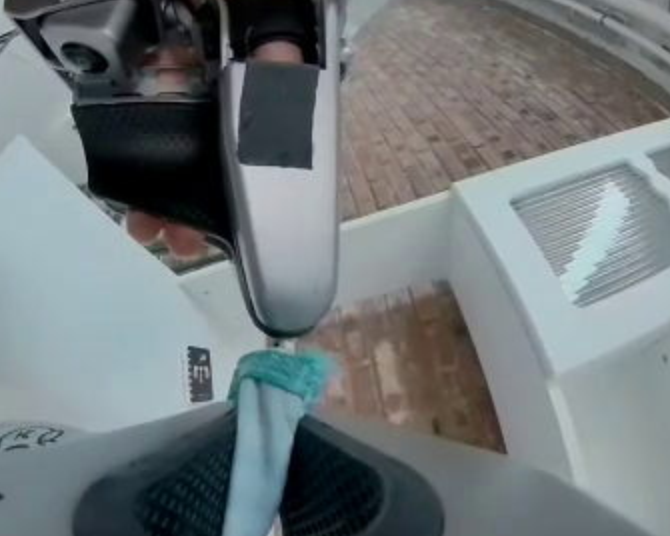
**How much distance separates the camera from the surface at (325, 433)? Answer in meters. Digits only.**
0.072

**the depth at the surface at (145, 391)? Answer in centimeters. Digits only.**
36.6

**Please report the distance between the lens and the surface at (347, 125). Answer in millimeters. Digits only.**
1148

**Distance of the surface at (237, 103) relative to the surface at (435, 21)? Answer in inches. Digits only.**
83.3

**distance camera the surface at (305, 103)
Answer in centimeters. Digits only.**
8.6

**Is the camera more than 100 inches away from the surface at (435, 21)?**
No

